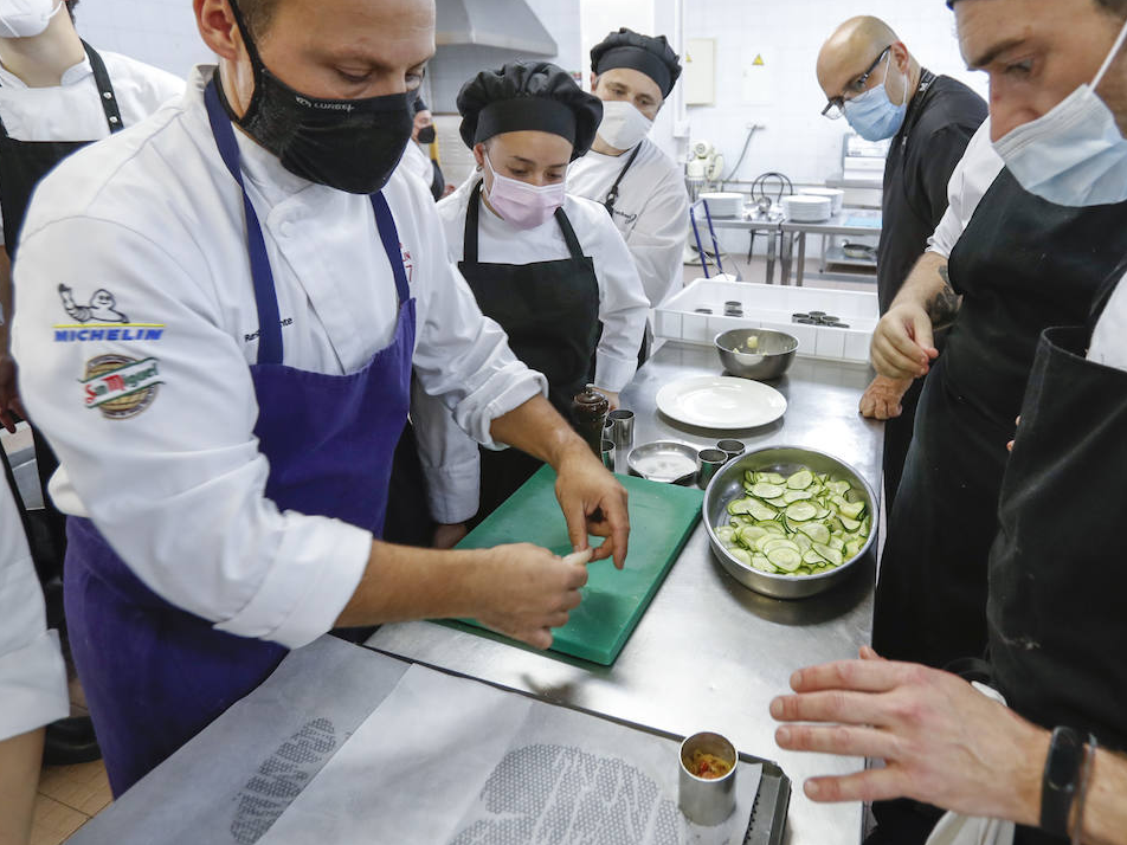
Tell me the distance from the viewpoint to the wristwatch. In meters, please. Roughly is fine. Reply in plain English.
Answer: That's 0.43 meters.
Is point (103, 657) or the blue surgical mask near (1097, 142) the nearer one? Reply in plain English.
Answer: Closer: the blue surgical mask near (1097, 142)
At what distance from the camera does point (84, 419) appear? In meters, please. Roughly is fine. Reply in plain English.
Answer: Roughly 0.48 meters from the viewpoint.
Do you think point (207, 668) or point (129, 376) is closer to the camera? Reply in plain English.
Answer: Point (129, 376) is the nearer one.
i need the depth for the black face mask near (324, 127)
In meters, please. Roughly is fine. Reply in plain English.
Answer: Around 0.56 meters.
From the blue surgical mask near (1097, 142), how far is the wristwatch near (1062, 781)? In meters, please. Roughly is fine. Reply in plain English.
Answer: That's roughly 0.35 meters.
